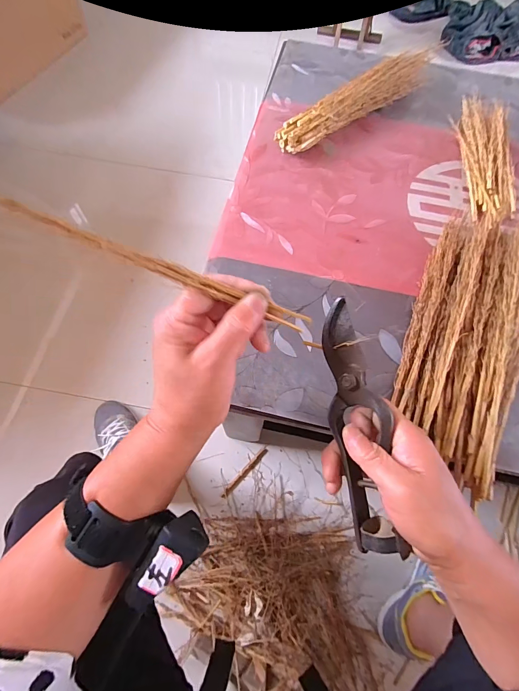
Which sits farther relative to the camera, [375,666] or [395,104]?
[375,666]

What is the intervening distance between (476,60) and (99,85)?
1669 mm

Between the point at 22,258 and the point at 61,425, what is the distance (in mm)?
906

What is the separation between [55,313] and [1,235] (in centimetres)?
49.0

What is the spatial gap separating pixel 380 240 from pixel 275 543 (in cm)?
59.9

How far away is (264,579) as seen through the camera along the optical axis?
0.648m

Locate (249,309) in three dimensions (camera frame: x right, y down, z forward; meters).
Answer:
(-0.007, -0.023, 0.220)

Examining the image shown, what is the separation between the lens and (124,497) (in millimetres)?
230

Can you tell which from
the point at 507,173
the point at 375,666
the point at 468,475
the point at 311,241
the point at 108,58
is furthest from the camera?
the point at 108,58

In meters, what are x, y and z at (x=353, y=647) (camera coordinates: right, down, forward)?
(0.177, 0.570, 0.631)

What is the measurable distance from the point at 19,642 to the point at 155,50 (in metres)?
1.950

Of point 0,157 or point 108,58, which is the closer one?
point 0,157

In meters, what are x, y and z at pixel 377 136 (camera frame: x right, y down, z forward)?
(0.180, -0.318, 0.511)

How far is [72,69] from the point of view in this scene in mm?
1329

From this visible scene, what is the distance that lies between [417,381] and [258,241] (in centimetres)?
24.6

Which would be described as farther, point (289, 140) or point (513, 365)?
point (289, 140)

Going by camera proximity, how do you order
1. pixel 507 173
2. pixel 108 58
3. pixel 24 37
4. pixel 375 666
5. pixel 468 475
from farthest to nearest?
pixel 108 58, pixel 24 37, pixel 375 666, pixel 507 173, pixel 468 475

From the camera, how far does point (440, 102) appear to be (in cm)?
55.0

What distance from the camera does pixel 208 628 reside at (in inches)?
24.41

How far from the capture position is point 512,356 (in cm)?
34.1

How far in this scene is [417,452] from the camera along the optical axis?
0.768 feet

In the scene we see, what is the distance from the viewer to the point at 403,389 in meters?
0.342

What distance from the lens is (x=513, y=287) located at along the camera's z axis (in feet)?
1.204
